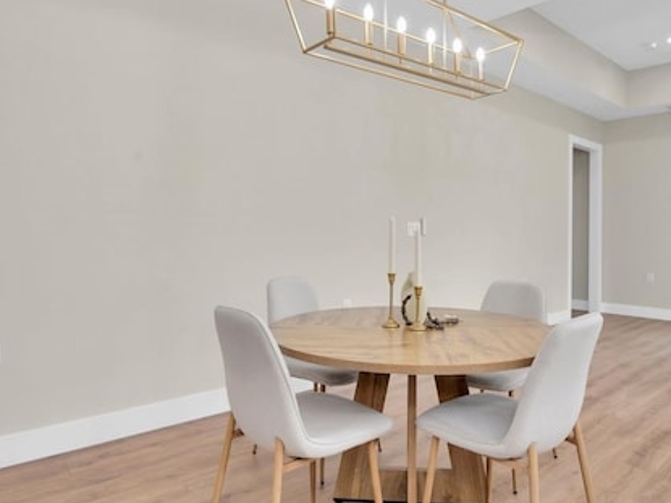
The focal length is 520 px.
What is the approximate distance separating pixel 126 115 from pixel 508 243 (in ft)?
12.6

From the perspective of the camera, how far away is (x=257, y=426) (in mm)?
1597

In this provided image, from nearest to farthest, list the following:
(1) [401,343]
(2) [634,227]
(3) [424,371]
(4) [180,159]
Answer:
(3) [424,371], (1) [401,343], (4) [180,159], (2) [634,227]

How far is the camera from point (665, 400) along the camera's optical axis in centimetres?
330

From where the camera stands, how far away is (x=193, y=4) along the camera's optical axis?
2.97 metres

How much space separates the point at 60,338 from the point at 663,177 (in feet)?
21.7

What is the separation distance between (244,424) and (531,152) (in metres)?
4.77

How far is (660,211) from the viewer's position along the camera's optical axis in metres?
6.26

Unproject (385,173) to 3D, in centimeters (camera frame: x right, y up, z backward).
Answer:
(39, 60, -401)

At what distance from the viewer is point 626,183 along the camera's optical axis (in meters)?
6.54

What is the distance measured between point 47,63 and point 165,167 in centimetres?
71

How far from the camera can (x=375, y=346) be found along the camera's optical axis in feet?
5.78

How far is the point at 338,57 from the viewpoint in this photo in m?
3.82

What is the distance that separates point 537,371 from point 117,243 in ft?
7.11

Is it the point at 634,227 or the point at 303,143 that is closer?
the point at 303,143

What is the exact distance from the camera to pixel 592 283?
6736 mm

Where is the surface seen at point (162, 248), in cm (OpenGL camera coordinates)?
(-94, 2, -290)

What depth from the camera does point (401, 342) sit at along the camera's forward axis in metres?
1.84

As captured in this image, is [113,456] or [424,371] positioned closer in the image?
[424,371]

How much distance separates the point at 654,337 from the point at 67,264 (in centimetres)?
534

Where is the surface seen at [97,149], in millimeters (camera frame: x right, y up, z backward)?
(-1185, 511, -2672)

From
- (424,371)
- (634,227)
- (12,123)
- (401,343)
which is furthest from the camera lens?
(634,227)
